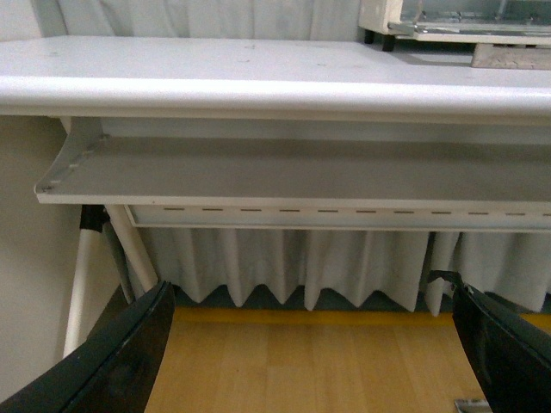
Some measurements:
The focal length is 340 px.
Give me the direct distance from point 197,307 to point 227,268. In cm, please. 14.2 centimeters
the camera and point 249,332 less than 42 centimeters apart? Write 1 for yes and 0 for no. 0
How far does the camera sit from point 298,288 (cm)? 97.9 centimeters
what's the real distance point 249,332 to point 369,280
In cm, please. 35.6 centimeters
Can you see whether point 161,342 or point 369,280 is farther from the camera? point 369,280
